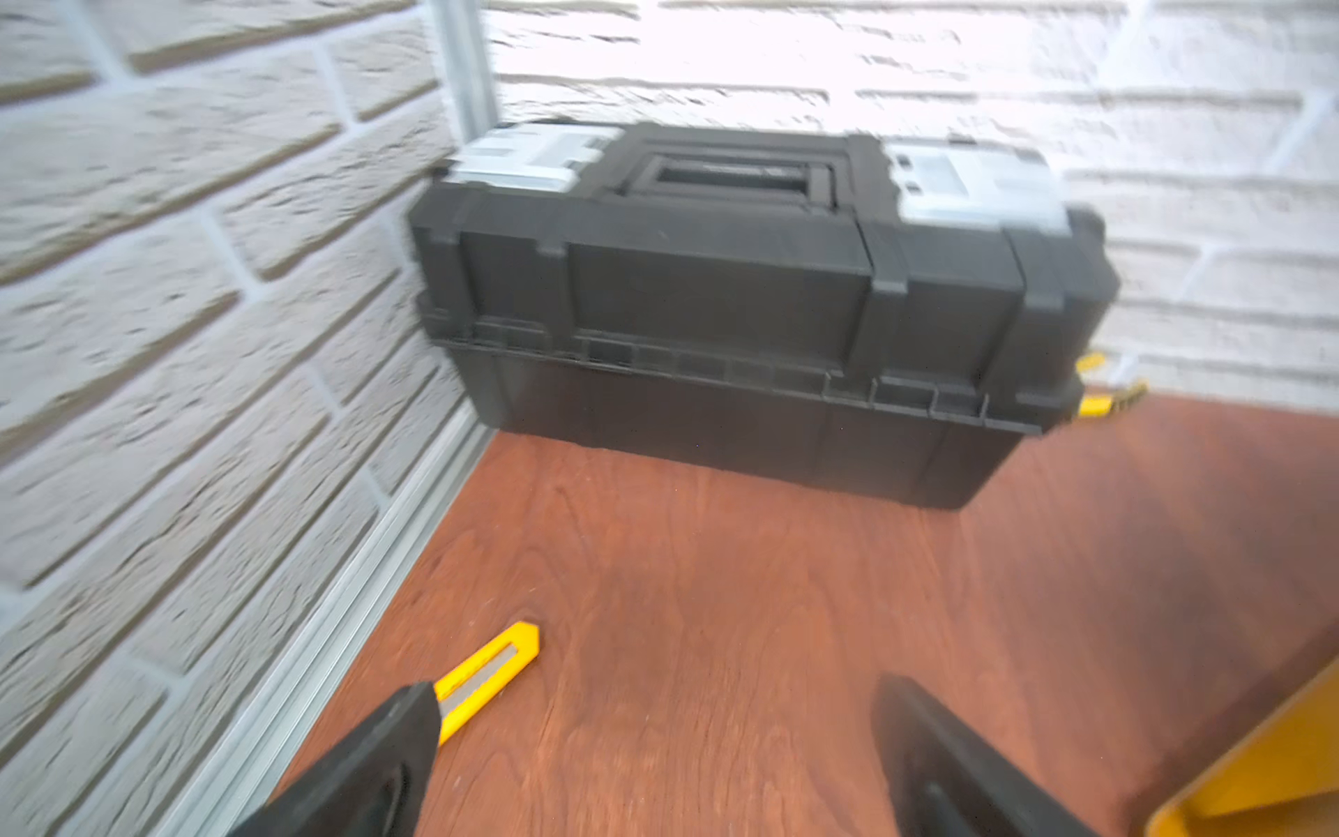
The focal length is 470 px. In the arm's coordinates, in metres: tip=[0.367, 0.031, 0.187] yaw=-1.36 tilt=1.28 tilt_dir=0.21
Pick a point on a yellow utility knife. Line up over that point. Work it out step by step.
Yellow utility knife: pixel (493, 673)
Spot straight below the gripper: below the picture
Gap right in the picture ~ -0.099 m
Gap up in the picture ~ 0.075 m
Picture right, in the arm's axes = (cos(yaw), sin(yaw)) = (cos(-1.36), sin(-1.36)) = (0.209, -0.978)
Picture up, in the arm's axes = (-sin(yaw), cos(yaw)) = (0.978, 0.209)
Move = gap right * picture right + gap up * picture up = -0.099 * (0.209, -0.978) + 0.075 * (0.978, 0.209) = (0.053, 0.112) m
Target = tip + move = (0.367, 0.031) + (0.053, 0.112) = (0.420, 0.143) m
Length of the move = sqrt(0.053**2 + 0.112**2) = 0.124 m
Lined up before moving (within 0.02 m)? 0.124 >= 0.02, so no
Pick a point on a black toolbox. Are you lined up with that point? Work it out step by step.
Black toolbox: pixel (723, 289)
Spot straight below the gripper: below the picture
Gap right in the picture ~ 0.037 m
Gap up in the picture ~ 0.213 m
Picture right, in the arm's axes = (cos(yaw), sin(yaw)) = (cos(-1.36), sin(-1.36)) = (0.209, -0.978)
Picture up, in the arm's axes = (-sin(yaw), cos(yaw)) = (0.978, 0.209)
Move = gap right * picture right + gap up * picture up = 0.037 * (0.209, -0.978) + 0.213 * (0.978, 0.209) = (0.216, 0.008) m
Target = tip + move = (0.367, 0.031) + (0.216, 0.008) = (0.583, 0.039) m
Length of the move = sqrt(0.216**2 + 0.008**2) = 0.216 m
Lined up (within 0.02 m)? 0.216 >= 0.02, so no
